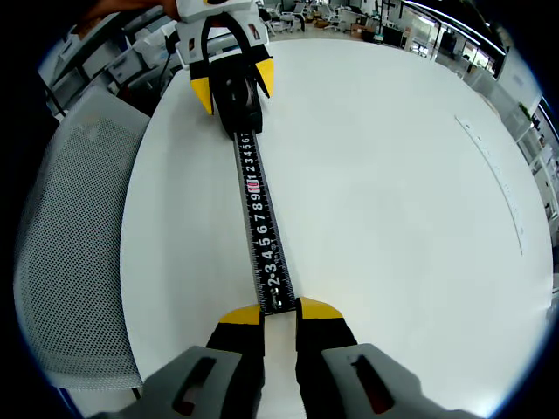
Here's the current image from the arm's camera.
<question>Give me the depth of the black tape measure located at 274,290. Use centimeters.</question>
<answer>11.4 cm.</answer>
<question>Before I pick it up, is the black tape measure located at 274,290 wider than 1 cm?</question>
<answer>Yes.</answer>
